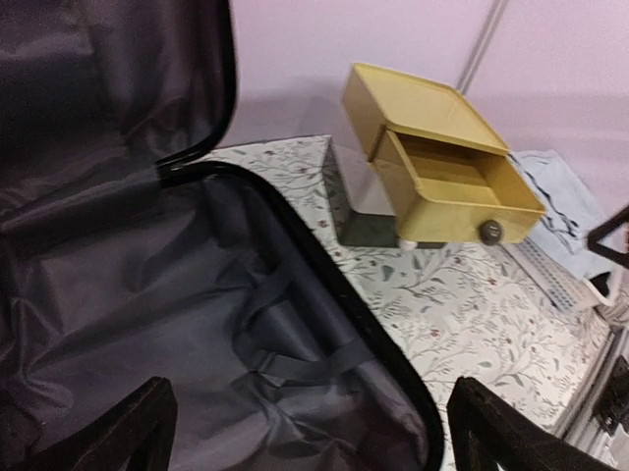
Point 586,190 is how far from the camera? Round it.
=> It's about 56 centimetres away.
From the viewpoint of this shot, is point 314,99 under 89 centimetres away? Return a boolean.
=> True
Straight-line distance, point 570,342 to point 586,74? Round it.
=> Roughly 57 centimetres.
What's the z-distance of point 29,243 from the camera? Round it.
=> 29 centimetres or so.
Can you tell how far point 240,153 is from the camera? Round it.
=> I'd estimate 60 centimetres.
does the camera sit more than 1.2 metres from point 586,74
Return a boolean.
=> False
